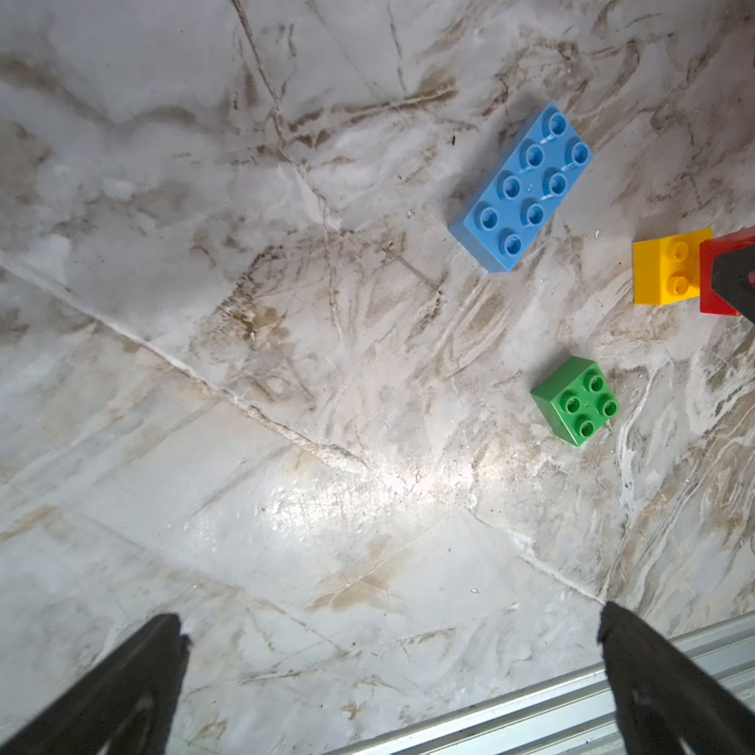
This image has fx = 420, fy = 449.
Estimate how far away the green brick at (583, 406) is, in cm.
21.0
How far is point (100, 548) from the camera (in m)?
0.201
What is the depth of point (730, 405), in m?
0.271
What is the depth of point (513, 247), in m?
0.195
